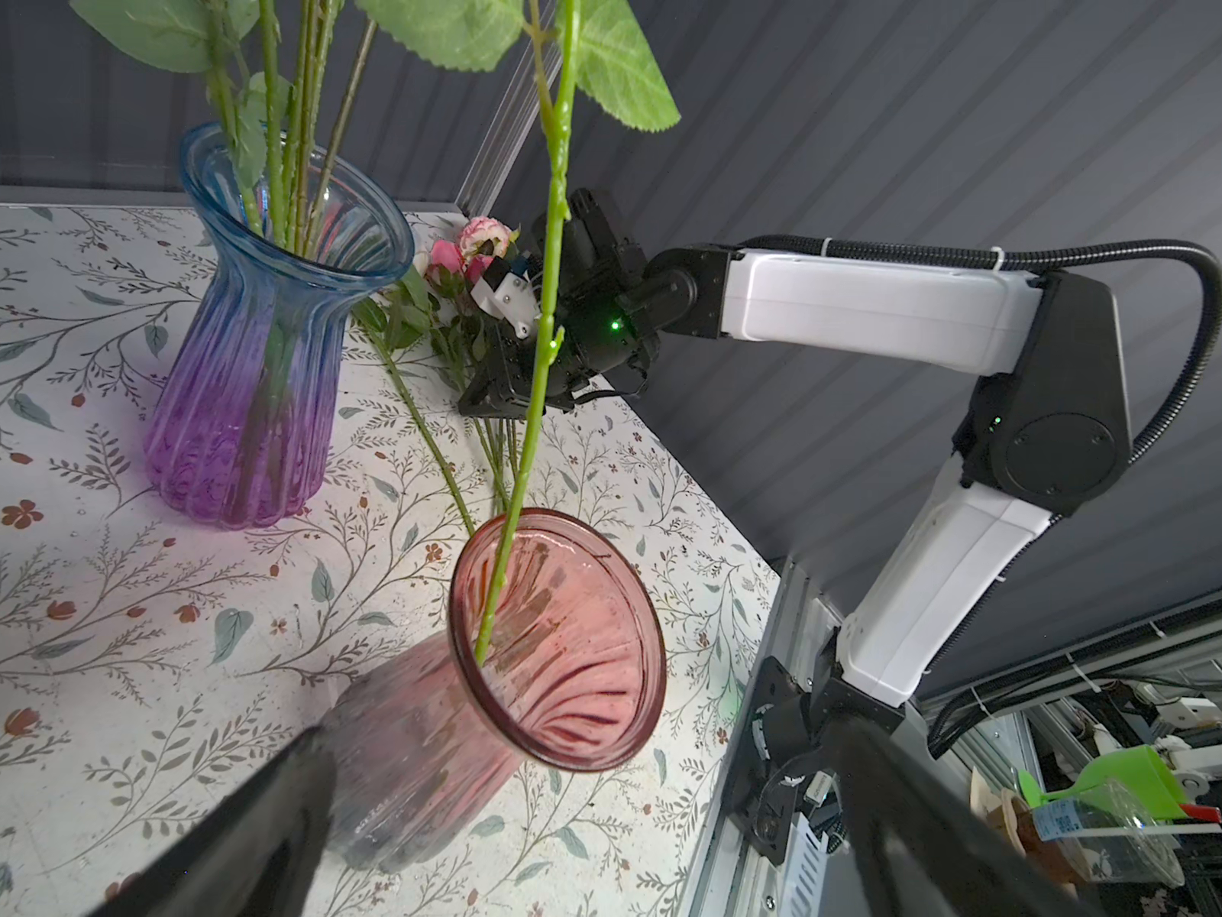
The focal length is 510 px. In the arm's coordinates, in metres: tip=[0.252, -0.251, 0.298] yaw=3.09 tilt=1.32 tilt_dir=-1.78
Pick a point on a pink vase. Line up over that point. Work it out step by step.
Pink vase: pixel (435, 724)
Where the gripper would land: below the picture
Gap right in the picture ≈ 0.015 m
Gap up in the picture ≈ 0.054 m
Picture right, in the arm's axes = (cos(yaw), sin(yaw)) = (cos(3.09), sin(3.09)) = (-0.999, 0.052)
Picture up, in the arm's axes = (-sin(yaw), cos(yaw)) = (-0.052, -0.999)
Move = gap right × picture right + gap up × picture up = 0.015 × (-0.999, 0.052) + 0.054 × (-0.052, -0.999) = (-0.018, -0.053) m
Target = tip + move = (0.252, -0.251) + (-0.018, -0.053) = (0.234, -0.304) m
Distance to move = √((-0.018)² + (-0.053)²) = 0.056 m
Lined up before the move (within 0.02 m)? 0.056 ≥ 0.02, so no
